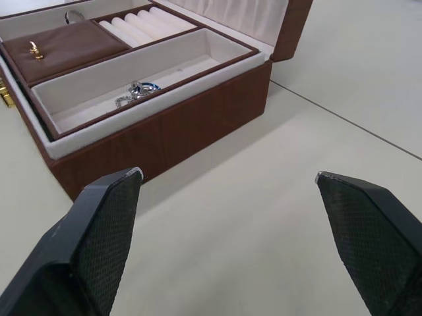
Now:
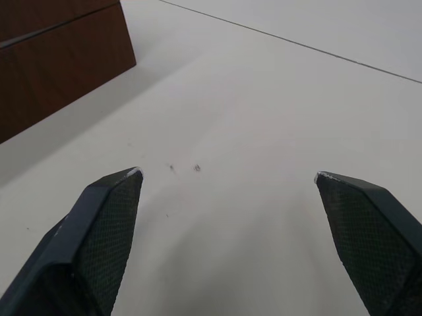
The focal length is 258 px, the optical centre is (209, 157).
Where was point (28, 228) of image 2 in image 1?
out of view
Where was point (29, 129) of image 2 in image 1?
hidden
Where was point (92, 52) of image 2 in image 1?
[164, 143]
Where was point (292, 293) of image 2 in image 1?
out of view
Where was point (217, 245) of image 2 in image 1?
out of view
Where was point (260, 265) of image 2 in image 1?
out of view
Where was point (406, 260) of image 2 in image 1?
on the gripper
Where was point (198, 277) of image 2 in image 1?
out of view
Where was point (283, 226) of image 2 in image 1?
out of view
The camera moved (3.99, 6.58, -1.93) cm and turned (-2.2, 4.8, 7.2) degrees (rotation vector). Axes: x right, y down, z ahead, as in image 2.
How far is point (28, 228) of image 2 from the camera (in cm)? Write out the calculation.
In image 1: out of view, so can't triangulate
Depth ~ 12.5 cm
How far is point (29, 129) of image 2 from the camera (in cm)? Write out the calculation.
In image 1: hidden, so can't triangulate
Depth ~ 17.6 cm
